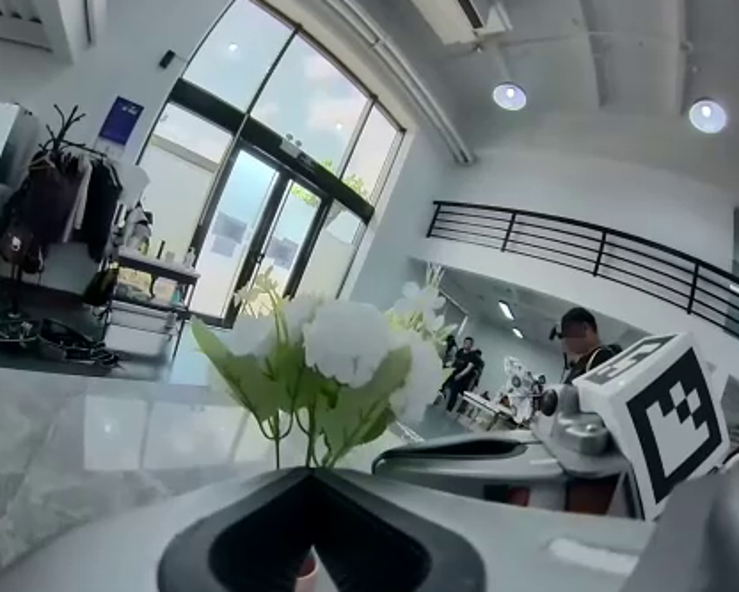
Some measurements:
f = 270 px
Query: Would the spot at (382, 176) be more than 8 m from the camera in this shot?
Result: No.
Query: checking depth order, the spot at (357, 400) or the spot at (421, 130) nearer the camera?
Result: Of the spot at (421, 130) and the spot at (357, 400), the one nearer the lens is the spot at (357, 400).
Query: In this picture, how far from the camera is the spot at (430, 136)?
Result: The spot at (430, 136) is at a depth of 4.97 m.
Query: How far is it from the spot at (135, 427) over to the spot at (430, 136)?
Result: In the real scene, the spot at (135, 427) and the spot at (430, 136) are separated by 5.93 m, point to point.
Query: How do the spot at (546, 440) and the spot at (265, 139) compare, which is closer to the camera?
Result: Weighing the spot at (546, 440) against the spot at (265, 139) for camera distance, the nearer is the spot at (546, 440).
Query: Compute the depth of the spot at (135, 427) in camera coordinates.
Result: The spot at (135, 427) lies at roughly 0.26 m from the camera.
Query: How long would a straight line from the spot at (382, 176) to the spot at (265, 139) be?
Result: The estimated distance from the spot at (265, 139) to the spot at (382, 176) is 2.25 m.
